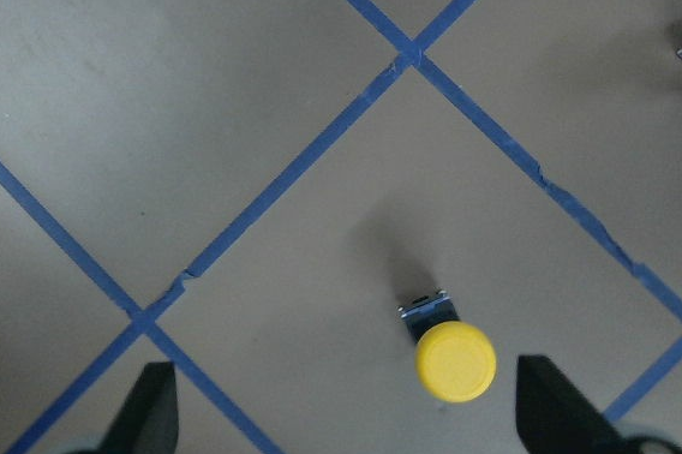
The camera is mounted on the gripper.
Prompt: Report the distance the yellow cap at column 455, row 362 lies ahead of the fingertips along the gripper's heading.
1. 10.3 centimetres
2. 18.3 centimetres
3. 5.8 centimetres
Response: 1

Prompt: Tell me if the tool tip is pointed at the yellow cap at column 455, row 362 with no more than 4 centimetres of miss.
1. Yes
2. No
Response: 2

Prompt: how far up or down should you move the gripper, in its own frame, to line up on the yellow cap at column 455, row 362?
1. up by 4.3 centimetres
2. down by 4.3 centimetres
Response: 2

